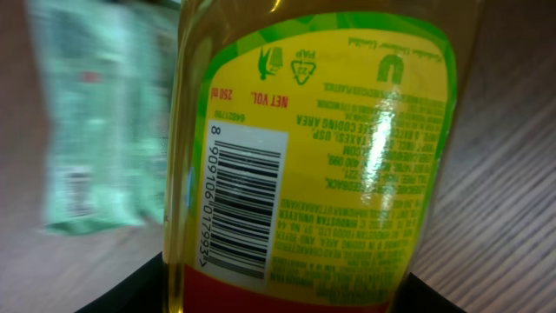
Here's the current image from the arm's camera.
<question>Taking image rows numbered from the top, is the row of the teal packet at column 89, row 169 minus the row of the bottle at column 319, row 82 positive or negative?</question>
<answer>Positive</answer>
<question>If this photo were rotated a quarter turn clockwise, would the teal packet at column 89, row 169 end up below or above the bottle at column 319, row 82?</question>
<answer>Above</answer>
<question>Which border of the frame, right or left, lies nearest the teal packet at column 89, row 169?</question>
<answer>Left</answer>
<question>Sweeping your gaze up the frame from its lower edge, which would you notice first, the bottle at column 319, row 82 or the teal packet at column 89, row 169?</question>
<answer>The teal packet</answer>
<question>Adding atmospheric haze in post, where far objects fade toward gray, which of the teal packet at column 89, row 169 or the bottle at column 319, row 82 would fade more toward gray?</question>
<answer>The teal packet</answer>
